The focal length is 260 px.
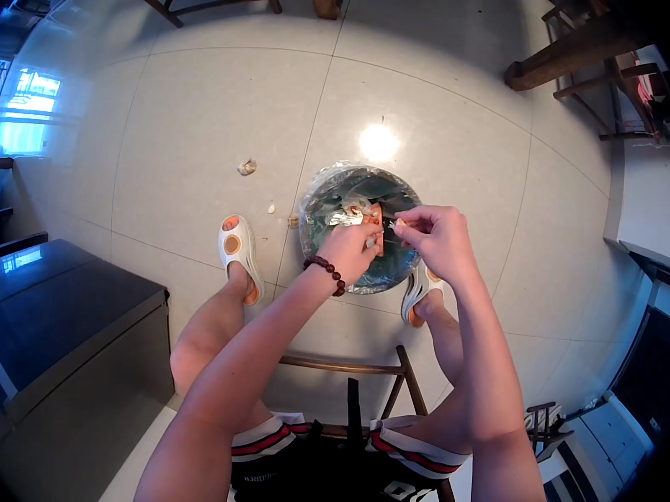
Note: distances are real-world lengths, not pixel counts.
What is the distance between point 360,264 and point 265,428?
31.1cm

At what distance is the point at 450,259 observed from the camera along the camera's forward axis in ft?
0.957

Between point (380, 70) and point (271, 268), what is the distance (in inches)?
29.53

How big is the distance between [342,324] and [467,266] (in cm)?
64.1

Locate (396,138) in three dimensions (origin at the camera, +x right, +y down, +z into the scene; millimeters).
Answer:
(196, -349, 733)

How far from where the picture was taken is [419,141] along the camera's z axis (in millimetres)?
733

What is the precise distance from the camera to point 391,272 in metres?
0.573

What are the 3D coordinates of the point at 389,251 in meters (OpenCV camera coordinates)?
(0.141, 0.003, 0.659)

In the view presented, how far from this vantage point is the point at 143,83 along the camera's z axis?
641 mm

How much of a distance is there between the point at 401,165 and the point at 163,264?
91.5cm

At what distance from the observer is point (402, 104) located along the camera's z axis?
0.710 meters

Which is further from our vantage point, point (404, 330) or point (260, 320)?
point (404, 330)

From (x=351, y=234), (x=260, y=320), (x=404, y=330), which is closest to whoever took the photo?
(x=260, y=320)

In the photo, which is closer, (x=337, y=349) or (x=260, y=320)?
(x=260, y=320)

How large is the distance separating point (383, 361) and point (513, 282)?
587mm

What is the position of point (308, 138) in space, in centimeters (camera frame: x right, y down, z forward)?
(-7.8, -34.3, 73.3)

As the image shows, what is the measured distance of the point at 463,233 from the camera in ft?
0.980

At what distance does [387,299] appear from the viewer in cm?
84.2

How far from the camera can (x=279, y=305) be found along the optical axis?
0.298 metres

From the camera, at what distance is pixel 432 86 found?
0.682m

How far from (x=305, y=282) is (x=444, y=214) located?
0.194 metres

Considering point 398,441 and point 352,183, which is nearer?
point 398,441

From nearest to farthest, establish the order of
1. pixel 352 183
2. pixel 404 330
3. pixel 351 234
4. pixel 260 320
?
1. pixel 260 320
2. pixel 351 234
3. pixel 352 183
4. pixel 404 330
